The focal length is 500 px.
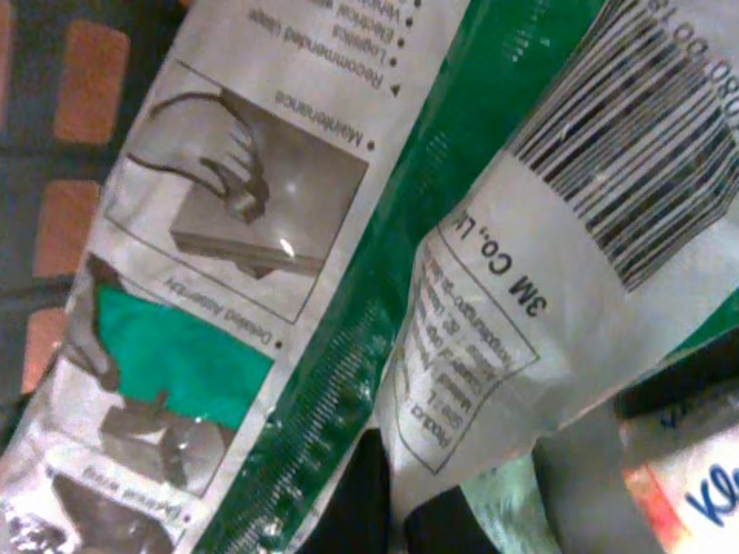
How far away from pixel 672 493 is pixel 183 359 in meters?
0.114

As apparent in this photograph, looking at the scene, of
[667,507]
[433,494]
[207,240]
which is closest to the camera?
[433,494]

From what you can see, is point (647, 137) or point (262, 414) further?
point (262, 414)

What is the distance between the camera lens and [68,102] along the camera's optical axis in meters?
0.117

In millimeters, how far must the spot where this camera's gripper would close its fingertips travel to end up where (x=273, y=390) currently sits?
41

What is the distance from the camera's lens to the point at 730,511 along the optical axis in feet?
0.300

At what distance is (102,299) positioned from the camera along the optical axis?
13.0 centimetres

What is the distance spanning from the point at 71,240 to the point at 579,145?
0.124 metres

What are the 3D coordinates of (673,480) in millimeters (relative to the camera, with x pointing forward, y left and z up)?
(96, -62, -41)

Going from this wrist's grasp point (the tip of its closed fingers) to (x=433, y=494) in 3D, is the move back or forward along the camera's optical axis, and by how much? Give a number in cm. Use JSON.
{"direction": "back", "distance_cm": 2.6}

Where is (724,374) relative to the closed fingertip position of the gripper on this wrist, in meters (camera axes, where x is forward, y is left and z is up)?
(0.008, -0.072, 0.013)

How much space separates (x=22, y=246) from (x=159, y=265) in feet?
0.108

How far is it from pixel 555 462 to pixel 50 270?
0.141 m

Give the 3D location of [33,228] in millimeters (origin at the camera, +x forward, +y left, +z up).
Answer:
(124, 80, 12)

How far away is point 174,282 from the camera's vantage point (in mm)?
123

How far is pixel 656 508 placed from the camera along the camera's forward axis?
3.91 inches

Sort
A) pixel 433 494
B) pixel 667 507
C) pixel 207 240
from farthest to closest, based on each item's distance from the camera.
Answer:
pixel 207 240 → pixel 667 507 → pixel 433 494

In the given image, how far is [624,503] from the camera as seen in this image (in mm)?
123

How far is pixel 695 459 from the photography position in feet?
0.309

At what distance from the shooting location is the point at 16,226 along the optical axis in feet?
0.397

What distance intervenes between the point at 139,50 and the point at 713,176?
127 millimetres

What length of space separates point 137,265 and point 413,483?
8.8 centimetres

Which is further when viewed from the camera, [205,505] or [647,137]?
[205,505]

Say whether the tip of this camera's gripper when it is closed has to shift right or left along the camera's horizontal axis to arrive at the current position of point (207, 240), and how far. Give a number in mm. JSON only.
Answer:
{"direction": "left", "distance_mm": 44}

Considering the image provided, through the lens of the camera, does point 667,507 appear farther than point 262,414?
No

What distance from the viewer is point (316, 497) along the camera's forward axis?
125 mm

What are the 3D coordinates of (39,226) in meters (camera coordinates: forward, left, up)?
(0.125, 0.079, 0.012)
